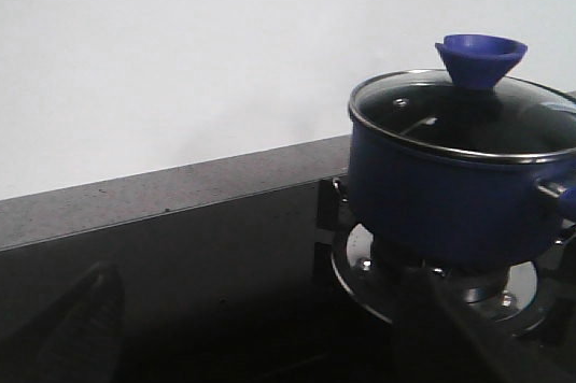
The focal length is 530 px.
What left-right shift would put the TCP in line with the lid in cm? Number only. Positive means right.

19.2

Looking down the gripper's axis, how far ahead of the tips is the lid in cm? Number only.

21.6

